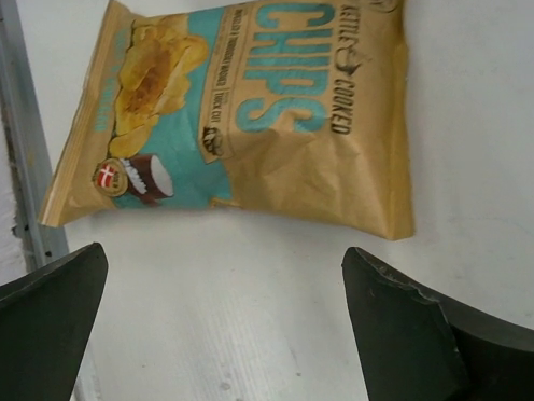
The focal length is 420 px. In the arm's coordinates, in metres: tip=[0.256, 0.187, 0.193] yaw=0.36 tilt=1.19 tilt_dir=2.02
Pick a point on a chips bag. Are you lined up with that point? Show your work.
Chips bag: pixel (264, 106)
Spot straight below the gripper: (285, 300)
Offset right in the image ≈ 0.001 m
Offset up in the image ≈ 0.108 m
Image right, in the arm's axes = (cos(yaw), sin(yaw)) = (cos(0.36), sin(0.36)) = (0.936, 0.352)
Image up, in the arm's axes = (-sin(yaw), cos(yaw)) = (-0.352, 0.936)
Move = offset right · image right + offset up · image up = 0.001 · (0.936, 0.352) + 0.108 · (-0.352, 0.936) = (-0.037, 0.101) m
New position = tip + move = (0.256, 0.187) + (-0.037, 0.101) = (0.219, 0.288) m
Length of the move = √((-0.037)² + 0.101²) = 0.108 m
Lined up (within 0.02 m)? 0.108 ≥ 0.02, so no
